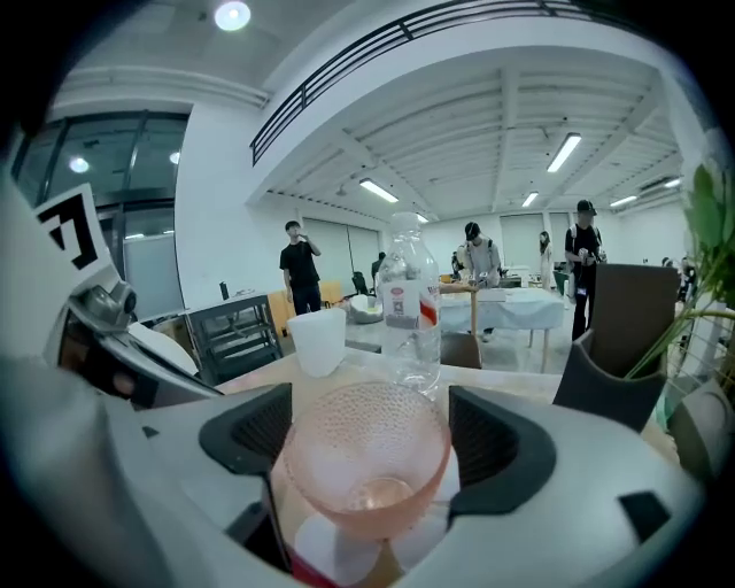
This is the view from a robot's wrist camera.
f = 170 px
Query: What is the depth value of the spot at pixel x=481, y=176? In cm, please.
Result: 271.5
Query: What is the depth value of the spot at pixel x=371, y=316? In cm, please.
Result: 359.1
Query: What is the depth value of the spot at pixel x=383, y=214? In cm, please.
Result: 475.1
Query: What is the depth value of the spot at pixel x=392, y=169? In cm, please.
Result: 257.0
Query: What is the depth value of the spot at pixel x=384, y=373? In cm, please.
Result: 27.2
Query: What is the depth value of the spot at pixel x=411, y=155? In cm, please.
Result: 220.3
